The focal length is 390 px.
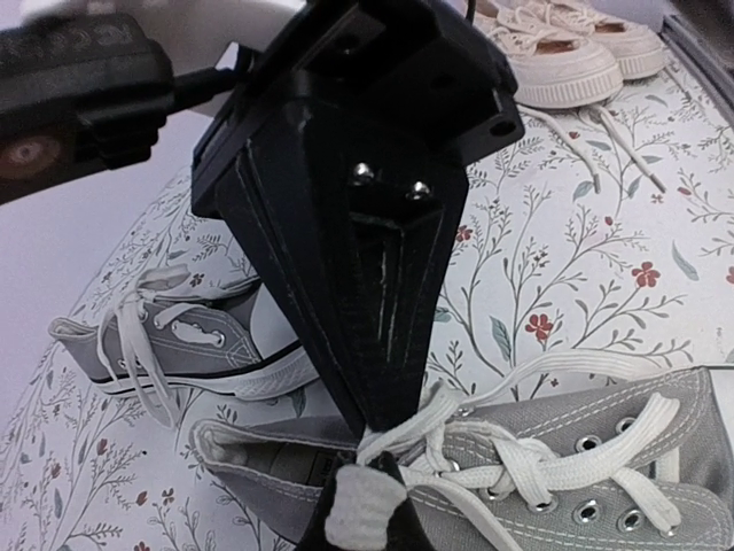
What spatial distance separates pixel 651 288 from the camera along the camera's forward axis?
17.8 cm

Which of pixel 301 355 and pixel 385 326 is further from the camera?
pixel 301 355

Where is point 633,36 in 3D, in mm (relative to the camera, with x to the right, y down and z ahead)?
(269, -232, 276)

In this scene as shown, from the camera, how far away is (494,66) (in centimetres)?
9.0

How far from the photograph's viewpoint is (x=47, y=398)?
31.1 centimetres

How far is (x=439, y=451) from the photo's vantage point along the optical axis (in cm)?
10.5

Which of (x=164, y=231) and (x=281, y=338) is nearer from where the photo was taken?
(x=281, y=338)

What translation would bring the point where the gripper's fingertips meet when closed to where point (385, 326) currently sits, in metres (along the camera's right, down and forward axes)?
(0.005, -0.037, 0.007)

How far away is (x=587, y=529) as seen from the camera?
9.0 centimetres

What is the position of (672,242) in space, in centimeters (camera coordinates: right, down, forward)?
(18.9, -1.7, 18.8)

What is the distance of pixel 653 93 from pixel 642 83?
2.4 centimetres

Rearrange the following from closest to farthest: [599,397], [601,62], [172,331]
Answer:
[599,397], [172,331], [601,62]

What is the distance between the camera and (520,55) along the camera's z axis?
31.1 centimetres

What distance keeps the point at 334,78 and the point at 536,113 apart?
294 millimetres

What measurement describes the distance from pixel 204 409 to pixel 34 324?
329 mm

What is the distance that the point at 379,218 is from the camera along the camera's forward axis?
112 mm

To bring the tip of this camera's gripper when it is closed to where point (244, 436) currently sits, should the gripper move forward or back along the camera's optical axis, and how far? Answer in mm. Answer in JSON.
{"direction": "forward", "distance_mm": 42}

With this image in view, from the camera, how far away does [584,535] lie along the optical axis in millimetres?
90

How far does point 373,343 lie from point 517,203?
206mm

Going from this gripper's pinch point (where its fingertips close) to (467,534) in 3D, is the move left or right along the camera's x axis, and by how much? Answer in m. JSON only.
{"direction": "right", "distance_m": 0.032}

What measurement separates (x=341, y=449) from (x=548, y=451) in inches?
2.83

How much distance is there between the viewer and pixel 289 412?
0.703 ft

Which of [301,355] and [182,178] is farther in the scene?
[182,178]

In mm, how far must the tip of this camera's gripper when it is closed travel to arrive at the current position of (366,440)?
9

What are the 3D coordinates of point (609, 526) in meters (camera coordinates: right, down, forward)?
(0.077, 0.081, 0.088)

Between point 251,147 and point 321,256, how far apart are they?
0.110 ft

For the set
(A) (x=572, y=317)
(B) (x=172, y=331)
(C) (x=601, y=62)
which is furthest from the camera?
(C) (x=601, y=62)
